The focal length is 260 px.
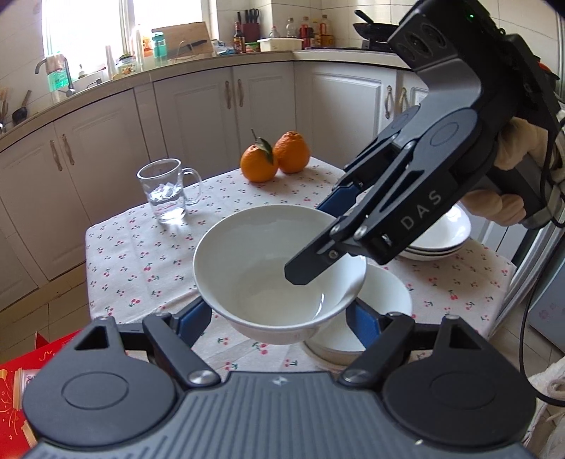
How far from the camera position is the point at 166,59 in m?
1.00

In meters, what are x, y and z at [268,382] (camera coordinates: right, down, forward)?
(-0.003, 0.034, 0.056)

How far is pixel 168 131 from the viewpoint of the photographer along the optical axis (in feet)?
3.36

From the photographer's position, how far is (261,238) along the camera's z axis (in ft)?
0.66

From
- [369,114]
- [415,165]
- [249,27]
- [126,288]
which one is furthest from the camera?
[249,27]

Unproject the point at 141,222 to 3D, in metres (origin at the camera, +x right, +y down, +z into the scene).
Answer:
(-0.262, -0.028, 0.447)

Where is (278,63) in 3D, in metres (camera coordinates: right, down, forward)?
(-0.005, -0.898, 1.142)

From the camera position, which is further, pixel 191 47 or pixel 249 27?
pixel 249 27

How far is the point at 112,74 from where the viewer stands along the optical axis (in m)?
0.99

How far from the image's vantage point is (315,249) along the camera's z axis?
13.9 centimetres

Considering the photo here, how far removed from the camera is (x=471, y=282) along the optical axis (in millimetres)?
297

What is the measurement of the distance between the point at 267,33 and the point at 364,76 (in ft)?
2.69

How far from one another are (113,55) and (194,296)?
148.2cm

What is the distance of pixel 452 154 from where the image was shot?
0.08 m

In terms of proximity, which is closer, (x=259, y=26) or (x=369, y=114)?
(x=369, y=114)

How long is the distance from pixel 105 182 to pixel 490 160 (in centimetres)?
122.3

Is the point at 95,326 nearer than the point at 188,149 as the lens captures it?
Yes

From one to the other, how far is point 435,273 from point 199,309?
0.32m

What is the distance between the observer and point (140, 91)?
0.85m

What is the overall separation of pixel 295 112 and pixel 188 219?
1176 millimetres

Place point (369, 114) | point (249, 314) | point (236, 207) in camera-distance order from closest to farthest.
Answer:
1. point (249, 314)
2. point (236, 207)
3. point (369, 114)

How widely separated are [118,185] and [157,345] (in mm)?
1168

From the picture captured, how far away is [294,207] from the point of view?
20.0cm
